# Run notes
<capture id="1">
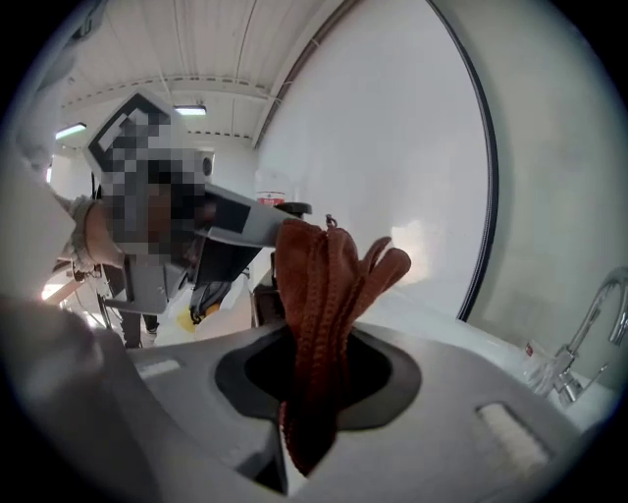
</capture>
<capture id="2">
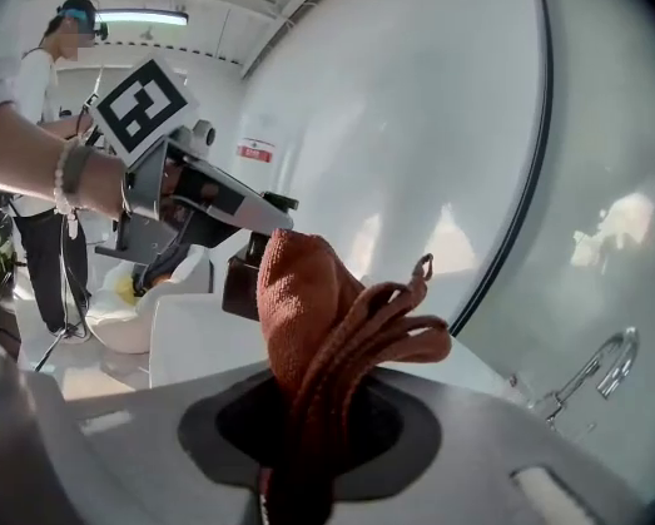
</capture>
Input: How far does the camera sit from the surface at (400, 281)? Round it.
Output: 0.5 m
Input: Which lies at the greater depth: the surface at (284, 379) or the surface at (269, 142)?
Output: the surface at (269, 142)
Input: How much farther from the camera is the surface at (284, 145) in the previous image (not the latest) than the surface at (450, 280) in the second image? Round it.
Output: 1.0 m
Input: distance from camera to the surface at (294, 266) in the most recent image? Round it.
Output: 0.1 m
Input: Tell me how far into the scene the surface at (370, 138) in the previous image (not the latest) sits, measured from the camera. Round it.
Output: 0.5 m
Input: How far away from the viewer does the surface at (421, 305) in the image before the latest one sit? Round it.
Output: 0.3 m
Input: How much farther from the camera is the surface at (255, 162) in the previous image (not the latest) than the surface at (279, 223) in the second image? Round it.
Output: 3.1 m
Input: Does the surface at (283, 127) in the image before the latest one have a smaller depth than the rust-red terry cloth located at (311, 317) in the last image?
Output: no
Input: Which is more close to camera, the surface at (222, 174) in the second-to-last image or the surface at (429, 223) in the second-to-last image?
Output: the surface at (429, 223) in the second-to-last image
